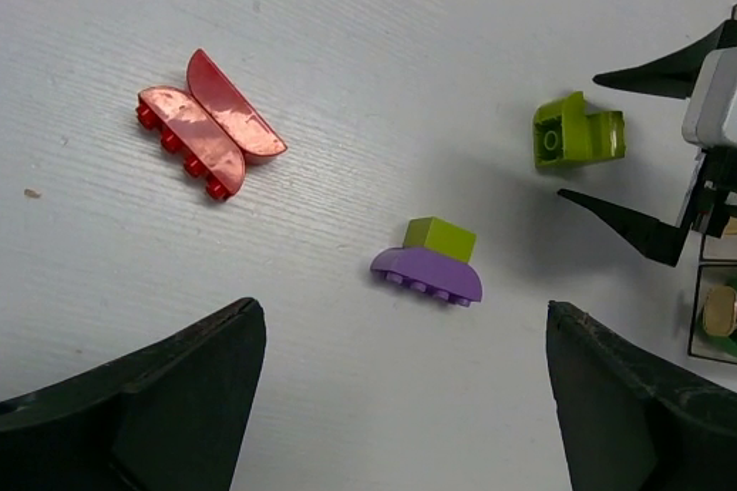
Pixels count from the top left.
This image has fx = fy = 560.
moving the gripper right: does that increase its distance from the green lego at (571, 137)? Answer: No
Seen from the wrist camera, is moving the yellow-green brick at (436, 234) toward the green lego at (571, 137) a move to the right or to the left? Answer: Right
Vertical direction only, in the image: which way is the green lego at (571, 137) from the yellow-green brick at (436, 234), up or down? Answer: Up
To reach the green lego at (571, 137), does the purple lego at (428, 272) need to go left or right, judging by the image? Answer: Right
